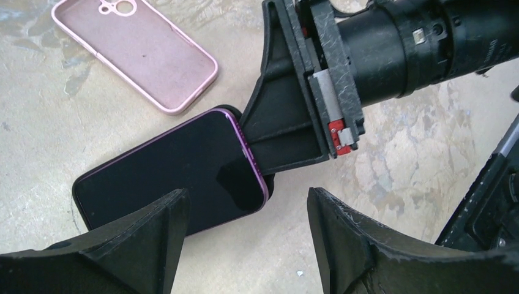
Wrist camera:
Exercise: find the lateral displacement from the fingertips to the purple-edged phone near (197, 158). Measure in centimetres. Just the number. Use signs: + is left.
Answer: 3.4
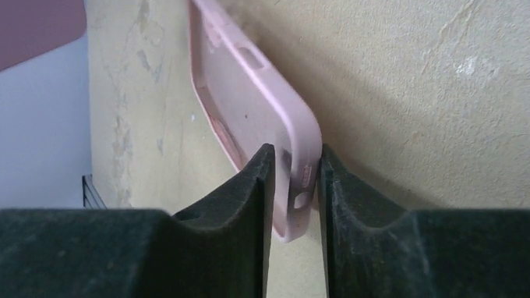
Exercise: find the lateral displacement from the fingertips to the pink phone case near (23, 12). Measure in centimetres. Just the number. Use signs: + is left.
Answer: 16.9
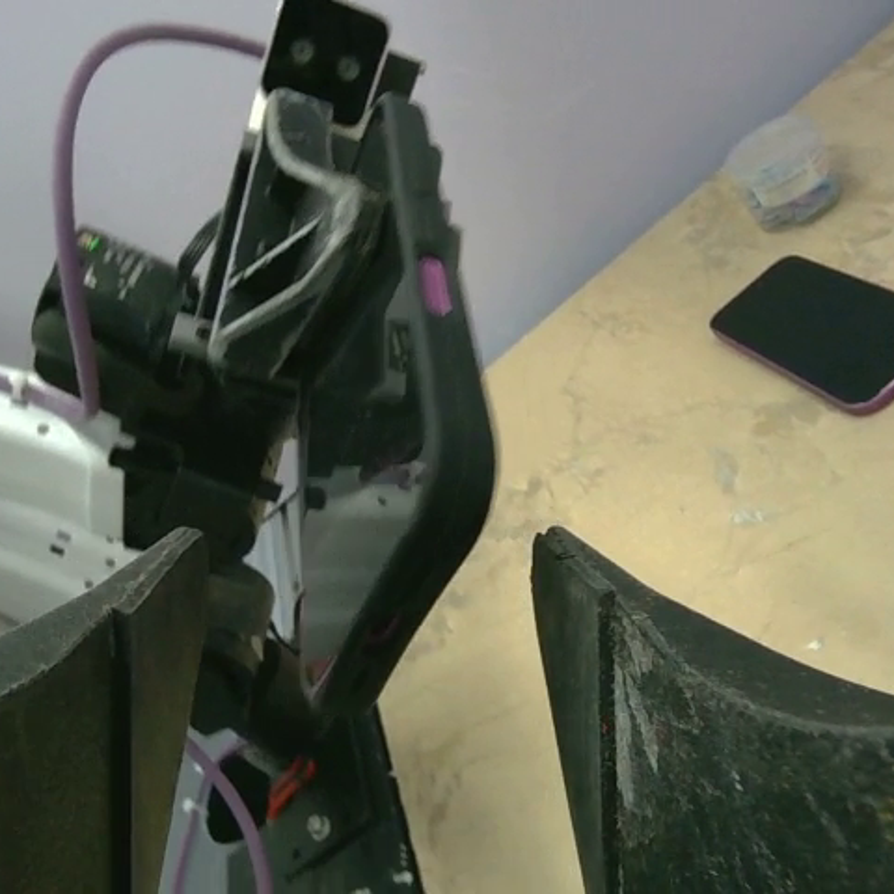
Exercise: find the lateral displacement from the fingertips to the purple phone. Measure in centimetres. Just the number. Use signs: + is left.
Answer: -26.4
